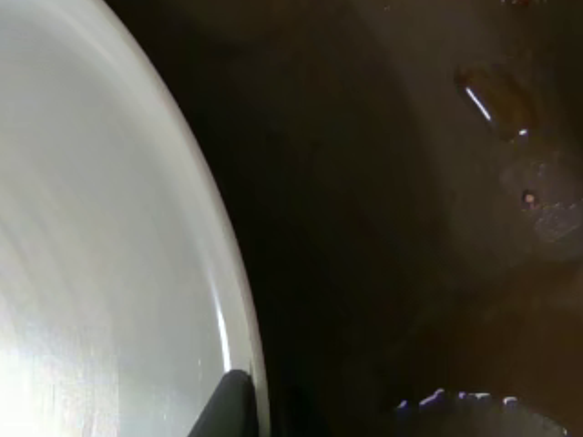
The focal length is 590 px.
Prompt: If you measured straight from point (168, 252) to point (534, 354) with a ruler, what would you get? Tell me briefly.
Response: ~62 millimetres

Prompt: If you measured straight from point (119, 325) to point (188, 237) with a ruler, what would you get? Tell me briefly.
Response: ~23 millimetres

Prompt: If you measured straight from point (20, 91) to point (454, 186) with a ruler, what would you get? Tell me briefly.
Response: ~83 millimetres

Prompt: is the camera less than 70 millimetres away from point (188, 237)
(yes/no)
Response: no

Prompt: Let me know the depth of point (168, 252). Tell me briefly.
Response: That's 106 millimetres.

Prompt: Give me the depth of point (454, 186). Tell me briefly.
Response: I'd estimate 94 millimetres.

Prompt: Say the depth of point (53, 406). Tell me briefly.
Response: Looks like 118 millimetres.

